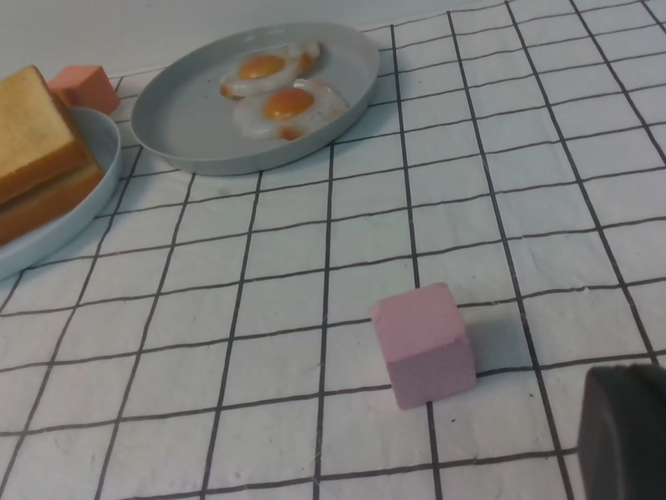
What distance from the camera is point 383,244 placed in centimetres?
34.2

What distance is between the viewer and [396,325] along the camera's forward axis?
0.254 m

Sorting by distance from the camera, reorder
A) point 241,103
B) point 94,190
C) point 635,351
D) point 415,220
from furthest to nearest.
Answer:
point 241,103, point 94,190, point 415,220, point 635,351

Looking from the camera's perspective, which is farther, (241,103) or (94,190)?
(241,103)

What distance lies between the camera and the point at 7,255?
0.384 m

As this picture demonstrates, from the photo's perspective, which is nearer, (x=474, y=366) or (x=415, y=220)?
(x=474, y=366)

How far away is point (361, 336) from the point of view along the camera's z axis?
0.984 ft

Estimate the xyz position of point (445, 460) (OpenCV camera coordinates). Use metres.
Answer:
(0.044, 0.083, 0.245)

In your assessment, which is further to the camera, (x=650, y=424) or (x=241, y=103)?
(x=241, y=103)

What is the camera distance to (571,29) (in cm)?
46.0

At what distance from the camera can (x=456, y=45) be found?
484 mm

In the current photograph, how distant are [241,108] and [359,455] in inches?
11.43

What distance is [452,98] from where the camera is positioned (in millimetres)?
432

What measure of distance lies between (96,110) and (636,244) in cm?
41.6

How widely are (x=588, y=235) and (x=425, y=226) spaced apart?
3.35 inches

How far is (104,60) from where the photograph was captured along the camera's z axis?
1.902 feet

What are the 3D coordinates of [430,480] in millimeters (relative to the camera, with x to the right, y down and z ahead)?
(38, 89, 241)

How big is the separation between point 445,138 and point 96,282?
22.8 cm

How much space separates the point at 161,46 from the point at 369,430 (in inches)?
16.88

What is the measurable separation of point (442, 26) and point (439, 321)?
338 mm

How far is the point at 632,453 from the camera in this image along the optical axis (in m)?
0.084

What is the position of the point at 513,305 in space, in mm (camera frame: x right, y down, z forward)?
(85, 26, 290)

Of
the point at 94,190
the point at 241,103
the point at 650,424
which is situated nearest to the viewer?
the point at 650,424
